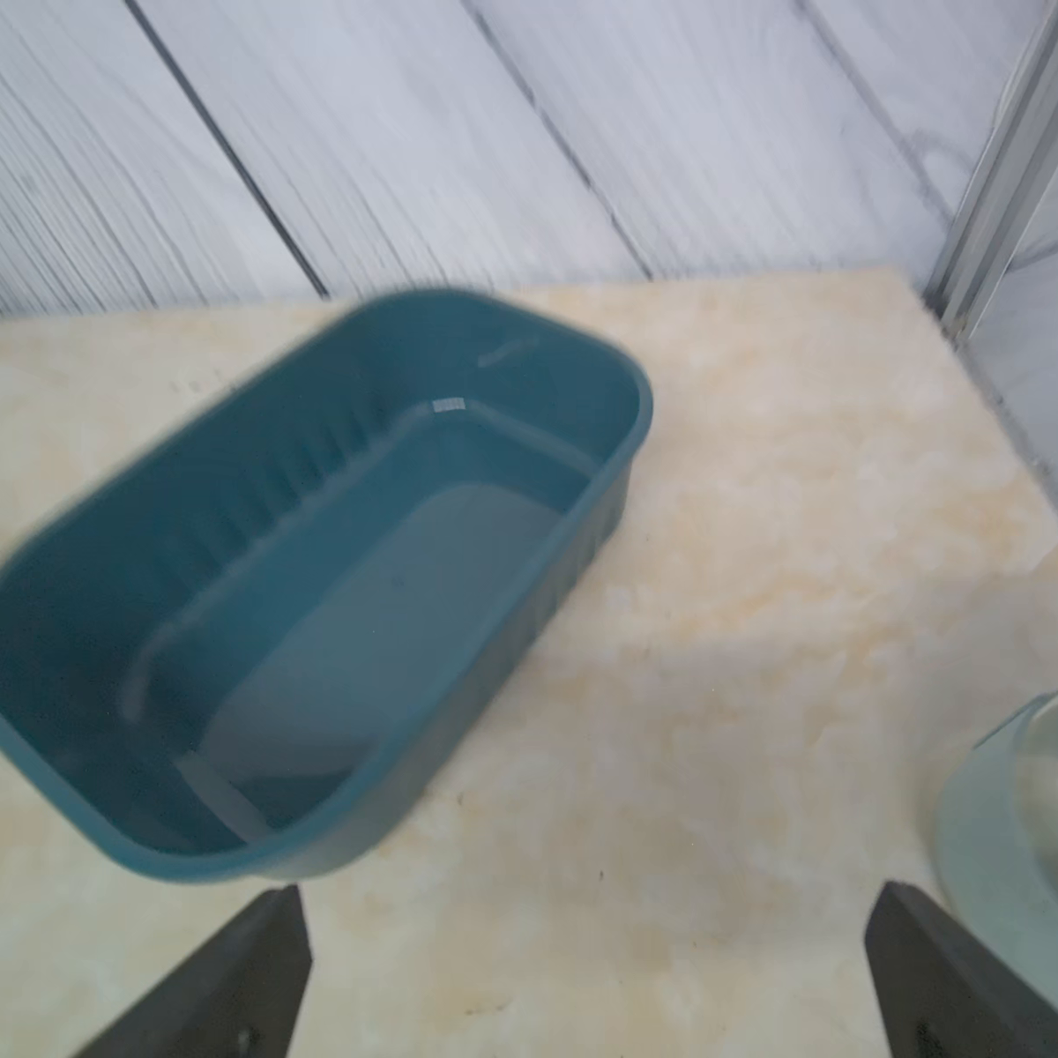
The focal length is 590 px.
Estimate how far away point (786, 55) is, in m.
0.332
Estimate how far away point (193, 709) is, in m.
0.226
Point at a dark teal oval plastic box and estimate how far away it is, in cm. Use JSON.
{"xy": [237, 651], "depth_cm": 24.1}
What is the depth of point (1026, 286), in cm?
37.5
